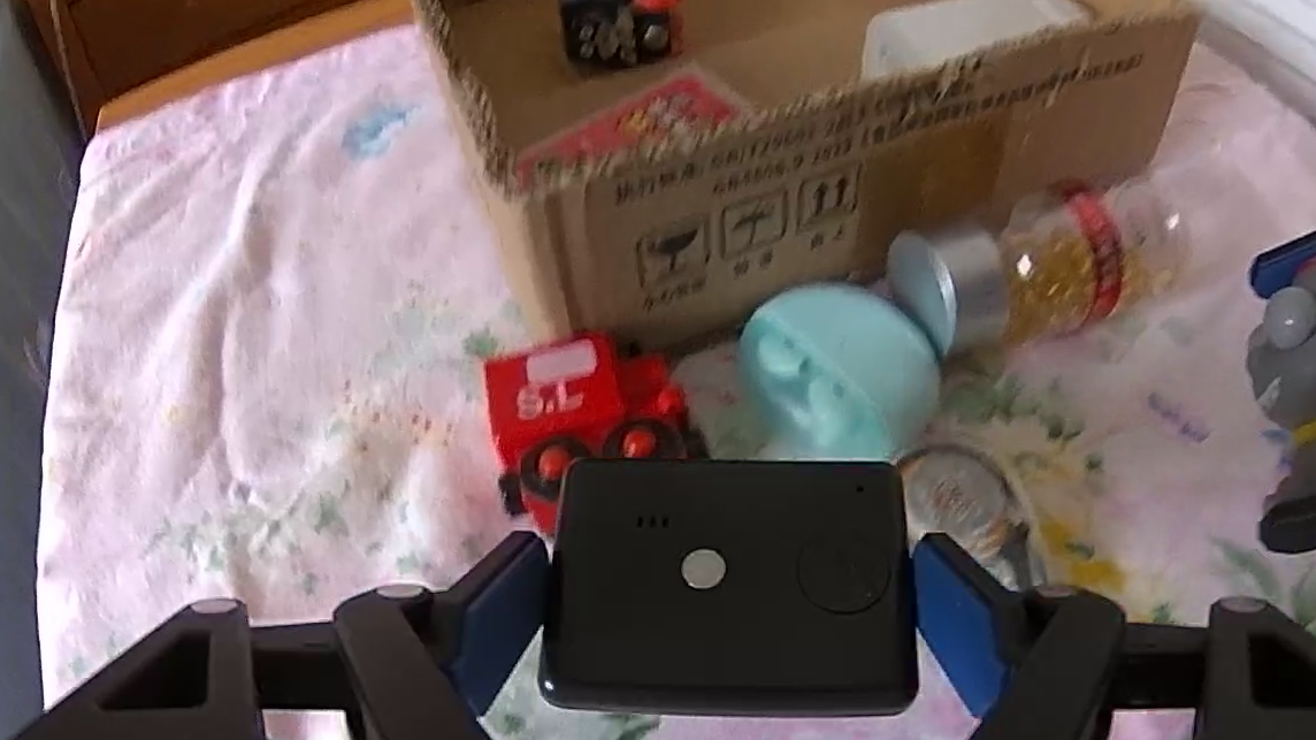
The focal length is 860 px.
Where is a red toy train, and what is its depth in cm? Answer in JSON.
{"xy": [581, 409], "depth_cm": 21.2}
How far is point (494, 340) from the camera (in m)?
0.259
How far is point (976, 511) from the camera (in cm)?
21.3
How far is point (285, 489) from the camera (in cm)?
22.5
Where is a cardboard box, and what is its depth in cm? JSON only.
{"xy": [856, 184], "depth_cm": 24.0}
